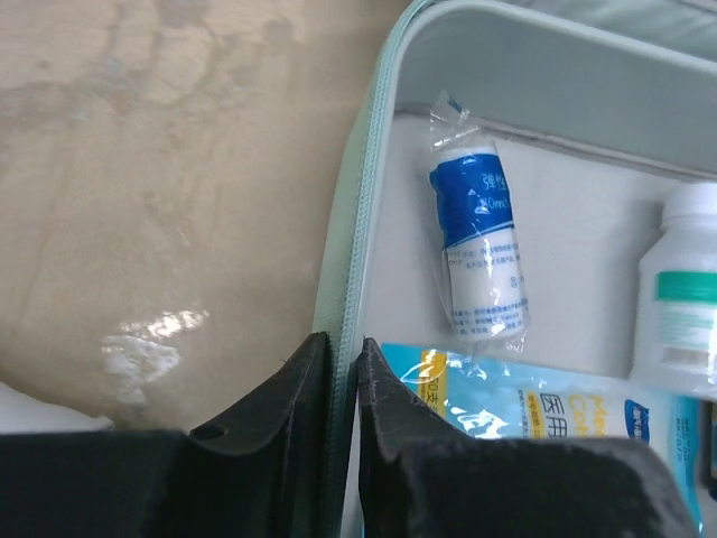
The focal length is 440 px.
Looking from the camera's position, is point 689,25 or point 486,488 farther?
point 689,25

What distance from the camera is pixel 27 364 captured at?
0.595ft

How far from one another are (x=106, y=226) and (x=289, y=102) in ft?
0.33

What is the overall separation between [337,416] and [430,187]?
0.14 metres

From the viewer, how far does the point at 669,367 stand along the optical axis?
212 millimetres

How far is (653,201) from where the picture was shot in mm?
252

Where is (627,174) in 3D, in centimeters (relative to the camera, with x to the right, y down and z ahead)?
(15.2, -5.7, 25.0)

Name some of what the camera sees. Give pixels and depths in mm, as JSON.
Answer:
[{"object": "medicine kit", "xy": [375, 158], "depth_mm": 128}]

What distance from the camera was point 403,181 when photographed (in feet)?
0.72

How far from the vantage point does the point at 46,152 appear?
190mm

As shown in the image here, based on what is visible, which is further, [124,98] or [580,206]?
[580,206]

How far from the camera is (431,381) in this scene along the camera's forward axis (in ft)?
0.66

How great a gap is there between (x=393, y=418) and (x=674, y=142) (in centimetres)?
23.3

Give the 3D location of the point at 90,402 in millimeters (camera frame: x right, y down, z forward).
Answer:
(-118, 56, 185)

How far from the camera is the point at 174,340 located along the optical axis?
0.633 feet

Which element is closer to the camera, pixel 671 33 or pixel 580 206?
pixel 671 33

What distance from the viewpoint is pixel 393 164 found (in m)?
0.22

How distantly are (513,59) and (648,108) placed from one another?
0.07 meters
